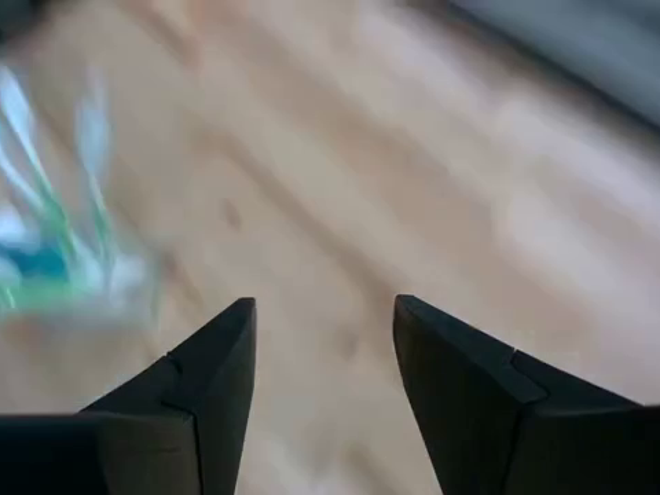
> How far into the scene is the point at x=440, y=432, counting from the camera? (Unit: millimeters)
91mm
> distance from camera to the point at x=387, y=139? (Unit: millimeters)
392mm
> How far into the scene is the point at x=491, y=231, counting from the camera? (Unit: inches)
14.0in
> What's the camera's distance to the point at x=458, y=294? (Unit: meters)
0.340m
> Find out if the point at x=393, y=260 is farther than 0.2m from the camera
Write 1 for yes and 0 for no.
1
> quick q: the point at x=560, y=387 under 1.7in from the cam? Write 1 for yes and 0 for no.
0
